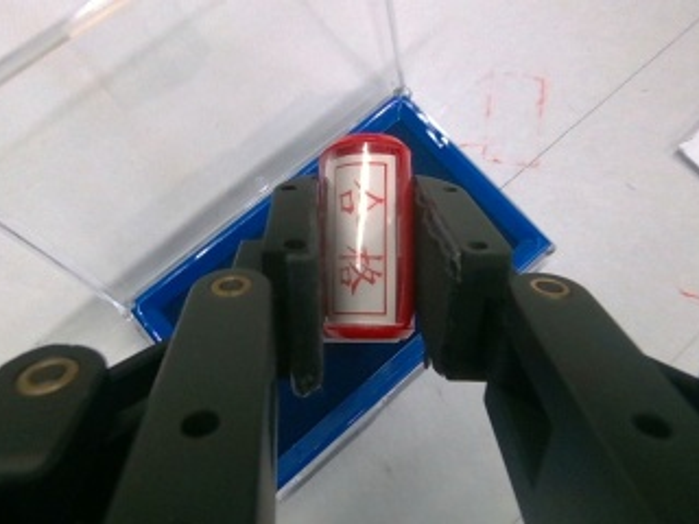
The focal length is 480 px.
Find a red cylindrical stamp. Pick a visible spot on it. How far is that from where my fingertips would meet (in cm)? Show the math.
Where the fingertips would meet: at (353, 241), depth ≈ 10.8 cm
Red cylindrical stamp: at (365, 164), depth ≈ 10.6 cm
Ahead = object depth − fingertip depth = 10.6 − 10.8 = -0.2 cm
Right of the fingertips ≈ 0.3 cm
Down from the fingertips ≈ -1.7 cm
Straight-line distance = √(ahead² + right² + down²) = √((-0.2)² + 0.3² + (-1.7)²) = 1.7 cm
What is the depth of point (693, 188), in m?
0.194
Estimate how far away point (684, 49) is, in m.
0.208
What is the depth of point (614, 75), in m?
0.206
